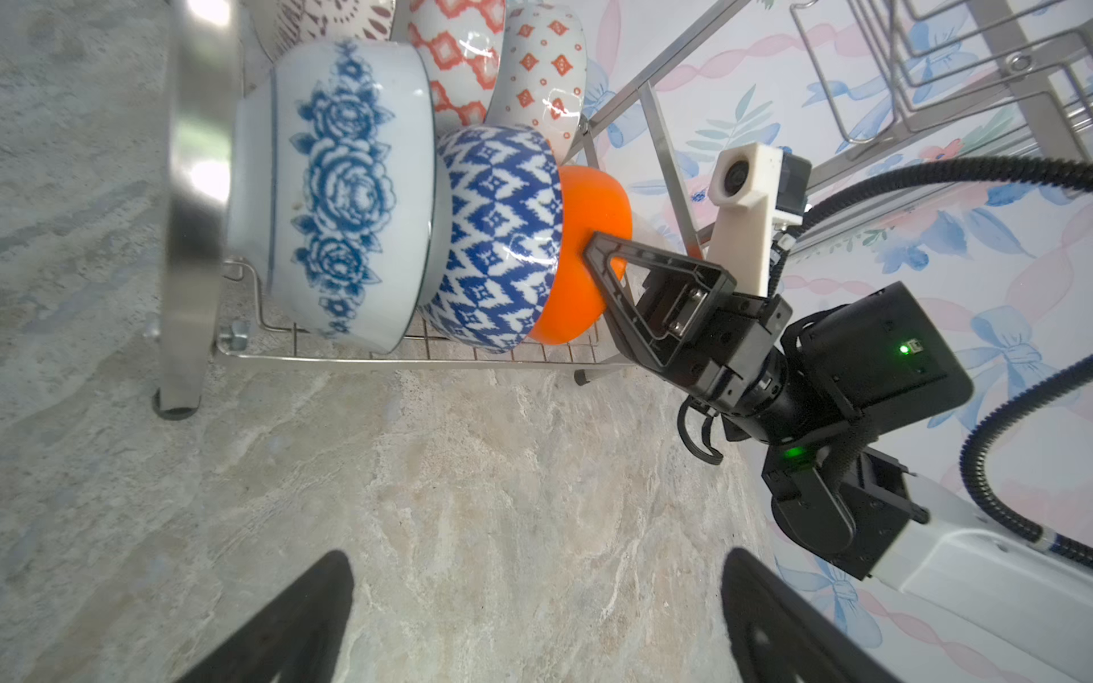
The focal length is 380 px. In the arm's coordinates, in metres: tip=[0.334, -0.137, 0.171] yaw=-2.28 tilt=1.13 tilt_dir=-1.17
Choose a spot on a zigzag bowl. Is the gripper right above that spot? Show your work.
Zigzag bowl: pixel (497, 237)
Spot straight below the gripper: (319, 568)
Offset right in the image ≈ 0.000 m
Offset up in the image ≈ 0.118 m
Image right, in the arm's axes = (cos(yaw), sin(yaw)) = (cos(-2.28), sin(-2.28)) = (-0.651, -0.759)
Image up, in the arm's axes = (-sin(yaw), cos(yaw)) = (0.759, -0.651)
Move = offset right * image right + offset up * image up = 0.000 * (-0.651, -0.759) + 0.118 * (0.759, -0.651) = (0.090, -0.077) m
Goal = tip + move = (0.334, -0.137) + (0.090, -0.077) = (0.424, -0.214) m
Distance to move = sqrt(0.090^2 + (-0.077)^2) = 0.118 m
Lined up (within 0.02 m)? 0.118 >= 0.02, so no
